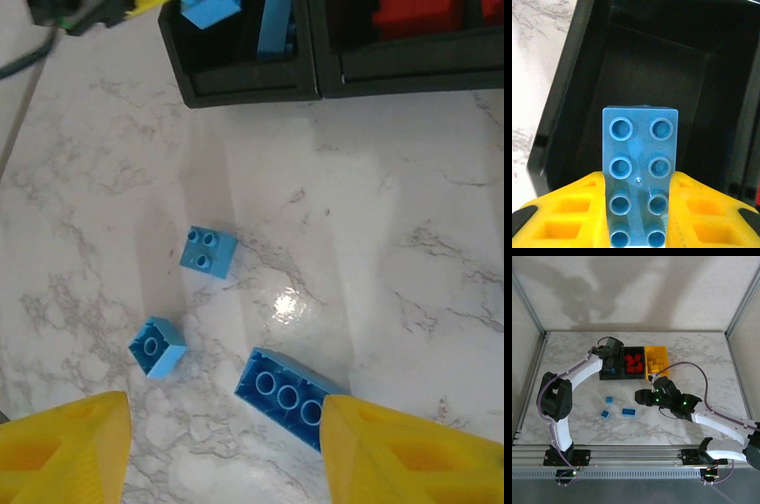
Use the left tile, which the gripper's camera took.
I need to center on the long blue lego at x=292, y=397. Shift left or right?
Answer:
right
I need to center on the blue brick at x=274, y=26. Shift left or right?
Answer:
right
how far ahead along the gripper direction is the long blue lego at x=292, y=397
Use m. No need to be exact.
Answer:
0.11
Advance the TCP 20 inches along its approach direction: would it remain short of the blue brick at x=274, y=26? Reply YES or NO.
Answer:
NO
